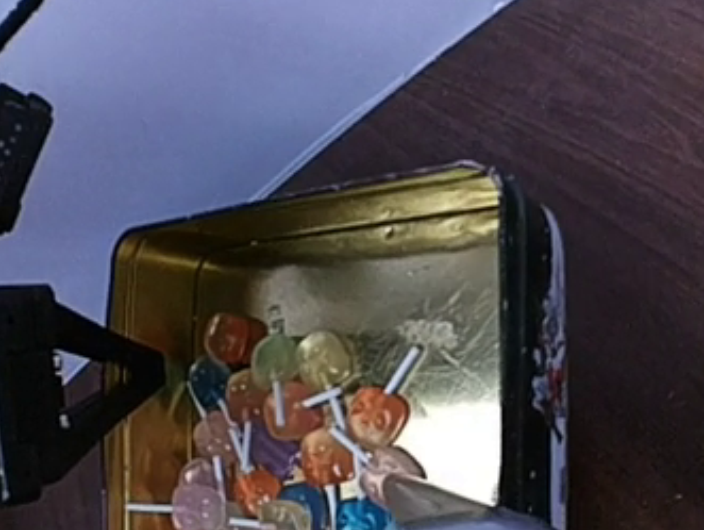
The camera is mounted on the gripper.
The estimated depth of point (373,445) from the camera is 25.6cm.
The camera is separated from point (456,486) by 23.9cm.
From where the picture was taken, point (269,403) is about 28.3cm away.
